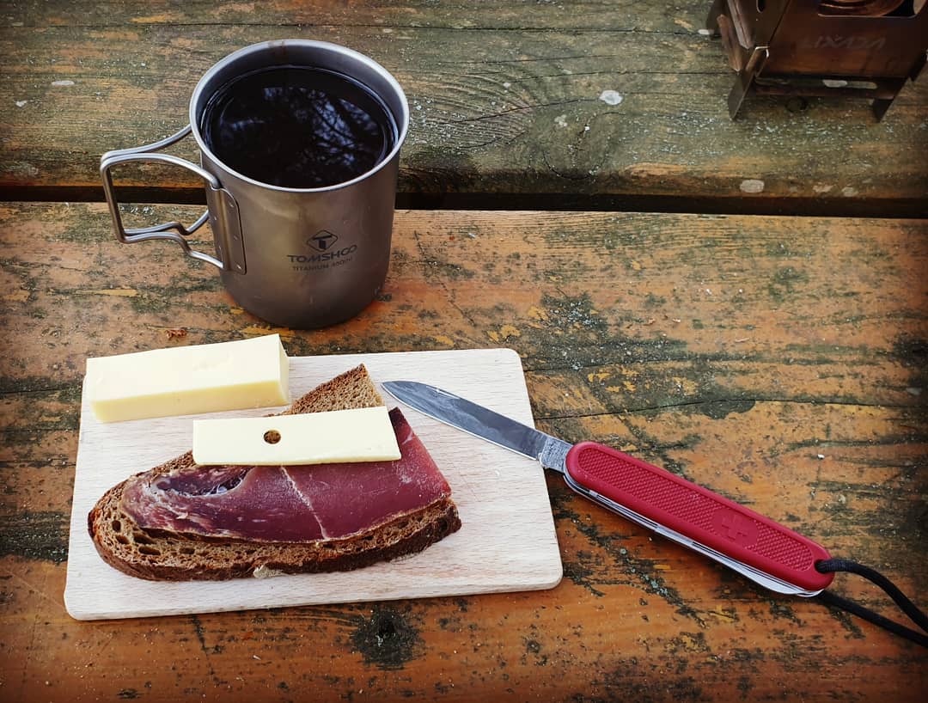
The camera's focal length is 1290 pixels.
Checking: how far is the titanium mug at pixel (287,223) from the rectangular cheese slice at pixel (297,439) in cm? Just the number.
7.8
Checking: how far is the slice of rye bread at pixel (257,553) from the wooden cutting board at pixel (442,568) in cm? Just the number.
6.7
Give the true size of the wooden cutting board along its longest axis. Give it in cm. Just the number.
17.7
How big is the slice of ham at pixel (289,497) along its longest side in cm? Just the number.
11.5
